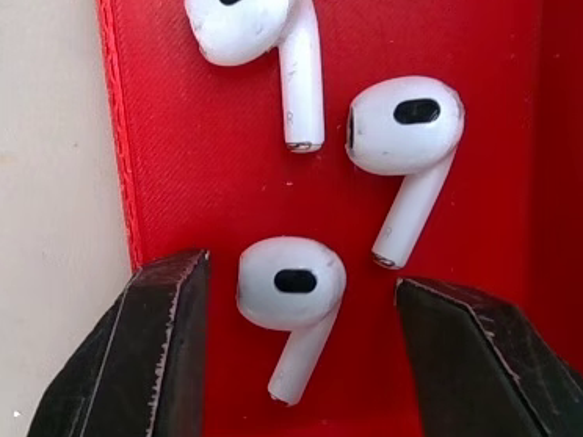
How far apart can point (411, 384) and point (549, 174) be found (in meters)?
0.043

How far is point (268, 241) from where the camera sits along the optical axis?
0.100 m

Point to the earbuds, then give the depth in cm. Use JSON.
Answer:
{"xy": [292, 288], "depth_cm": 9.5}

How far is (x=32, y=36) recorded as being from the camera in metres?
0.094

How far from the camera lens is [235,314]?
0.107 metres

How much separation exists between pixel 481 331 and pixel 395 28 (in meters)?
0.049

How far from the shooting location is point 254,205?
10.3 cm

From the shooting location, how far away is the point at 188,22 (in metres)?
0.095

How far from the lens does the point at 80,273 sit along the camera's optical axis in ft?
0.335

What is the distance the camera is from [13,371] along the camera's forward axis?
104 mm

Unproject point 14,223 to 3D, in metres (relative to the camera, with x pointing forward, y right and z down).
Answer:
(0.099, -0.045, 0.001)

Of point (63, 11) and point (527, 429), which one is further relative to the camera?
point (63, 11)

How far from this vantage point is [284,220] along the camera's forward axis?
0.104 meters

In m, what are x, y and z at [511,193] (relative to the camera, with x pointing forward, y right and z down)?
(0.109, 0.038, -0.004)

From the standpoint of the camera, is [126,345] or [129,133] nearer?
[126,345]

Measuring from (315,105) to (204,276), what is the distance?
0.032 meters

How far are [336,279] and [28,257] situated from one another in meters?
0.051

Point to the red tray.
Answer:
(582, 113)
